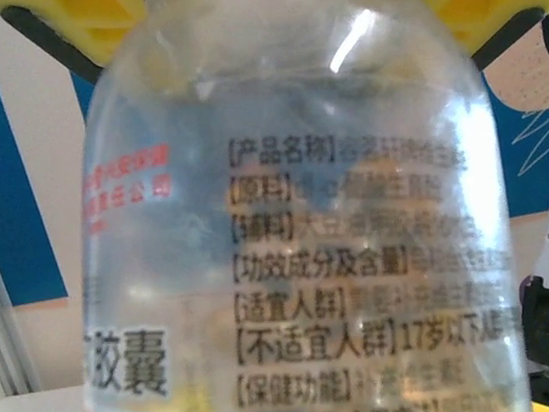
Between pixel (x=1, y=392) and pixel (x=286, y=0), the more distant from the lens is pixel (x=1, y=392).
The camera is separated from pixel (x=449, y=103) by 5.8 cm.
Weighing the bottle at (x=316, y=245) against pixel (x=55, y=179) for camera distance, the nearer is the bottle at (x=316, y=245).
The range from the camera to pixel (x=74, y=321) is 78.9 cm.
Comparing pixel (x=457, y=10) with pixel (x=268, y=359), the nearer to the camera is pixel (x=268, y=359).
